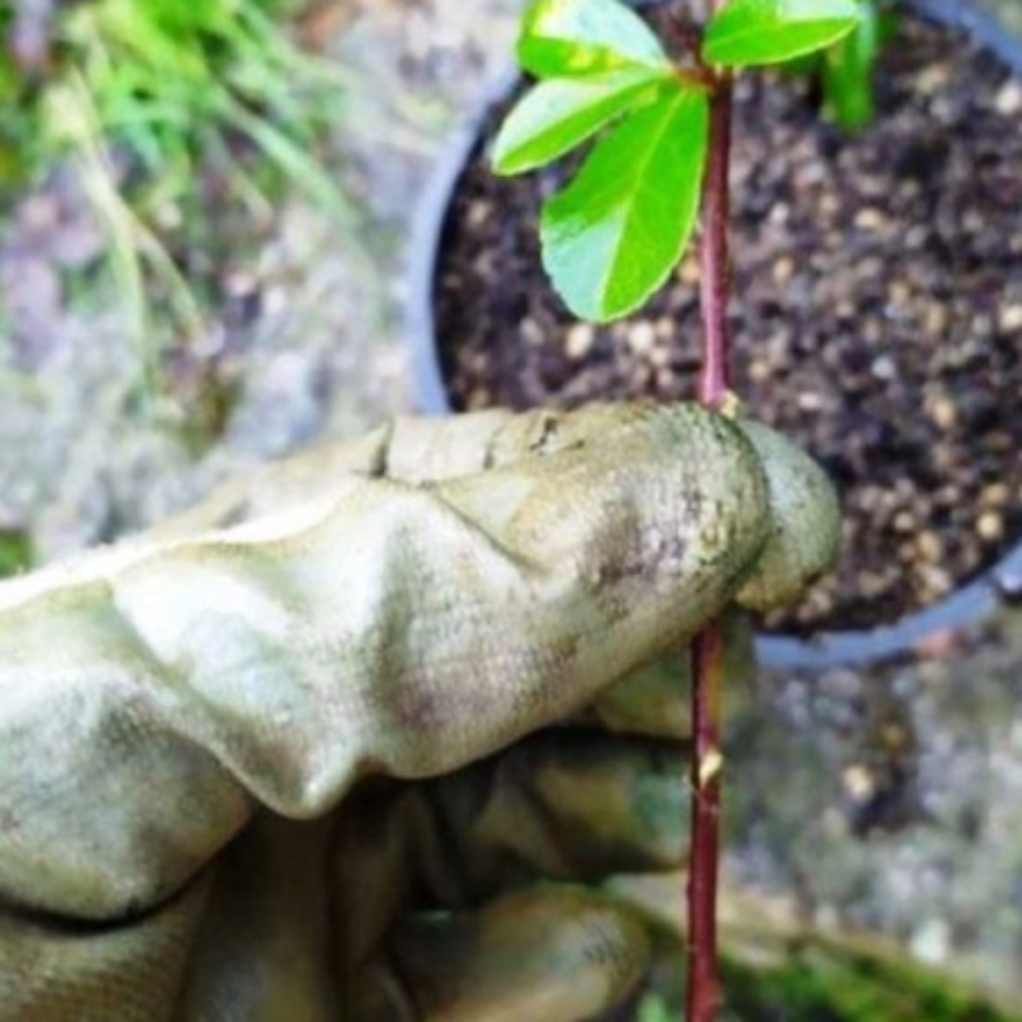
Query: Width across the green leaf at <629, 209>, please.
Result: 1.7 cm
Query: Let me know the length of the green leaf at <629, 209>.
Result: Estimated 3.4 cm.
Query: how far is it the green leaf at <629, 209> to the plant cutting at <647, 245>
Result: Best guess: 0.6 cm.
